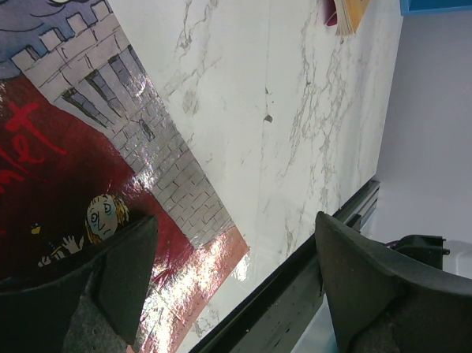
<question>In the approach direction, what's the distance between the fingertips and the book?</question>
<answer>Around 0.210 m.</answer>
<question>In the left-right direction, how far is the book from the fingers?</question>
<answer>0.100 m right.</answer>
